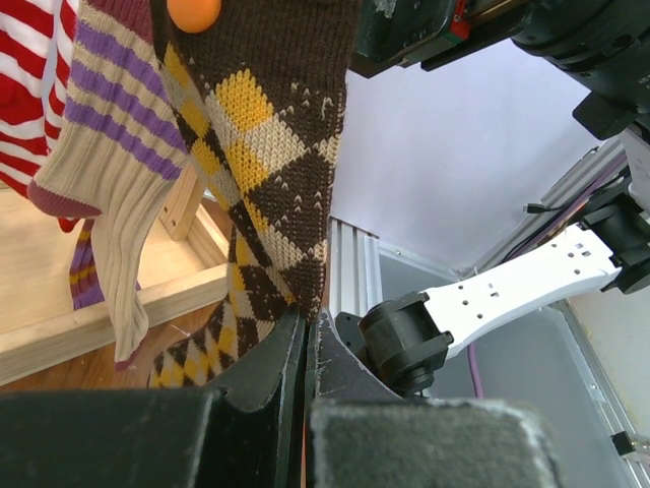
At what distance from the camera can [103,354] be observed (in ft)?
1.230

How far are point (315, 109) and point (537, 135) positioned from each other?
0.566m

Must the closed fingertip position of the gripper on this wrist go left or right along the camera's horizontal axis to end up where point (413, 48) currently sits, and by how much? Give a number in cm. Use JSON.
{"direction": "right", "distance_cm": 3.8}

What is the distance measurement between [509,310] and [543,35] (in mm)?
294

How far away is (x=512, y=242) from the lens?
680 mm

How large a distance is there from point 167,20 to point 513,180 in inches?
23.95

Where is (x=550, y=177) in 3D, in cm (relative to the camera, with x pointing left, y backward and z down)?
(-34.0, -60.9, -10.8)

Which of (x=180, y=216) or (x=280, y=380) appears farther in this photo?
(x=180, y=216)

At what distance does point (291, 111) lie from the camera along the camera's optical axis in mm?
105

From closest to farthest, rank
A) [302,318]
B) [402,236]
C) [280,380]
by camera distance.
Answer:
[280,380] < [302,318] < [402,236]

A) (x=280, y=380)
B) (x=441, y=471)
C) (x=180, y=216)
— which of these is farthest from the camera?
(x=180, y=216)

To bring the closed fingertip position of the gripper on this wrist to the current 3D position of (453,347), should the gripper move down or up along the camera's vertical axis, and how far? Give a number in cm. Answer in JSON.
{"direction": "down", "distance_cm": 7.0}

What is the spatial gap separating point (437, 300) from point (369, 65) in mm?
281

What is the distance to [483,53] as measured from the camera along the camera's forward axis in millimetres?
495

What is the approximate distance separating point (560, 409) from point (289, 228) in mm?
697

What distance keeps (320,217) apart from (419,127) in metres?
0.502

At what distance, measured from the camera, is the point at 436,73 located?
0.517 meters

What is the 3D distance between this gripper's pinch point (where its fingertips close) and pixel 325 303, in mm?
412

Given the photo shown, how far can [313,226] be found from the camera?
114 mm

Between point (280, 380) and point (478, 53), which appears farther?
point (478, 53)

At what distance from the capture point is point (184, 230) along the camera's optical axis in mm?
490

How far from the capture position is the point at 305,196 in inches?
4.43

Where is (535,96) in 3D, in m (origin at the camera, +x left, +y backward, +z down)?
(-0.275, -0.529, -0.204)

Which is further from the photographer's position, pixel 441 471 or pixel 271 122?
pixel 271 122

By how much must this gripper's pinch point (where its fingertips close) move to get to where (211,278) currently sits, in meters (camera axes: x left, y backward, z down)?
(0.121, -0.279, 0.009)

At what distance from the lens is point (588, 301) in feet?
2.754

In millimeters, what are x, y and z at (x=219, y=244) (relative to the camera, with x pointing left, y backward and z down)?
(131, -464, -3)
